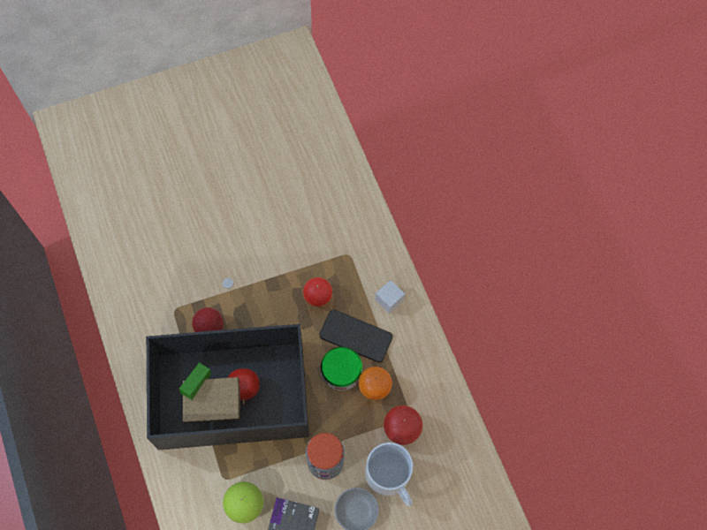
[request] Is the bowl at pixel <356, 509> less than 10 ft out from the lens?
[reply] Yes
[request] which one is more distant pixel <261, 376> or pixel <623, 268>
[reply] Pixel <623, 268>
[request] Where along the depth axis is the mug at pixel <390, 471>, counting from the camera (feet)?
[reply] Approximately 6.1 ft
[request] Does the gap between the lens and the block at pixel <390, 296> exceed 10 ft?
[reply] No
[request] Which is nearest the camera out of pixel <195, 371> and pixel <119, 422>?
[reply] Pixel <195, 371>
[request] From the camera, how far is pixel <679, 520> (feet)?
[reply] Approximately 8.2 ft
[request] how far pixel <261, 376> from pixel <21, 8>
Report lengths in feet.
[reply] Approximately 2.8 ft
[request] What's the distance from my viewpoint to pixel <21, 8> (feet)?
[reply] Approximately 6.0 ft
